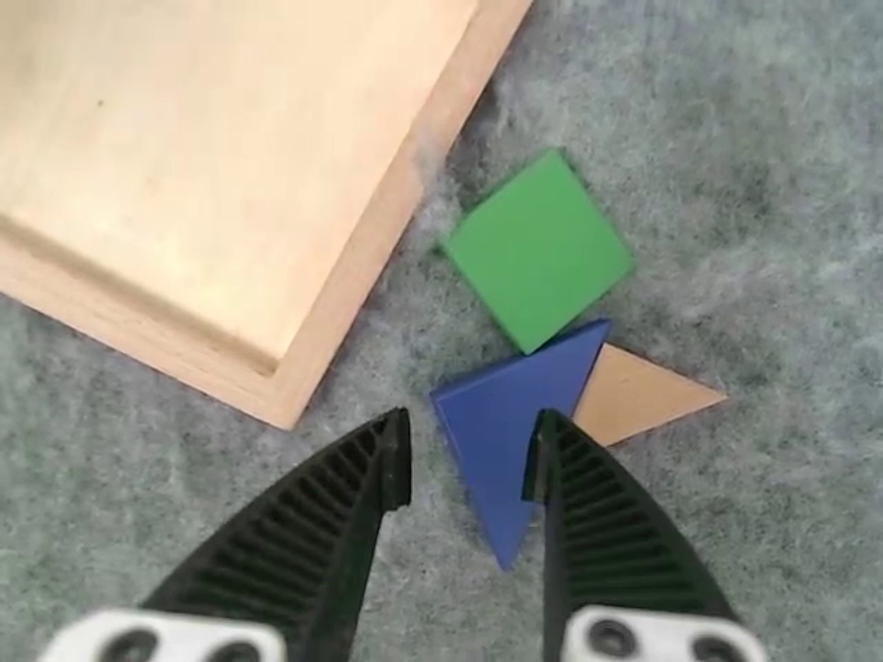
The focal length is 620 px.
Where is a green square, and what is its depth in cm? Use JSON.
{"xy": [538, 251], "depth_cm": 15.1}
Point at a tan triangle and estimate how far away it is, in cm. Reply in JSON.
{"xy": [632, 396], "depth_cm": 15.6}
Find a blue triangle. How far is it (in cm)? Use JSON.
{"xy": [489, 410], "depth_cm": 15.3}
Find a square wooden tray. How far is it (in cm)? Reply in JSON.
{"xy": [218, 162], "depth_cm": 14.7}
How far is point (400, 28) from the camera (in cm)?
14.9
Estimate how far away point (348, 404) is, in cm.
15.9
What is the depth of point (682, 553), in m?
0.089
